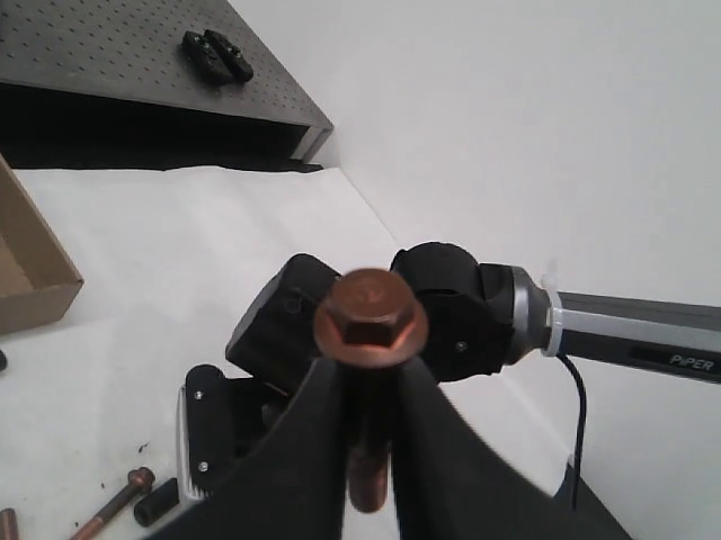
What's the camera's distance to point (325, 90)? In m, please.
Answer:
Roughly 0.979 m from the viewpoint.
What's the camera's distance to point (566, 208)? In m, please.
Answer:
Roughly 0.777 m from the viewpoint.
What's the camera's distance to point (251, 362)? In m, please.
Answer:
Roughly 0.283 m from the viewpoint.
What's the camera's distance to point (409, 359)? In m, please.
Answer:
Roughly 0.096 m from the viewpoint.
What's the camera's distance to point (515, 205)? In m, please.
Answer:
Roughly 0.815 m from the viewpoint.
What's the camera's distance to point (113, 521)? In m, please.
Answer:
Roughly 0.370 m from the viewpoint.
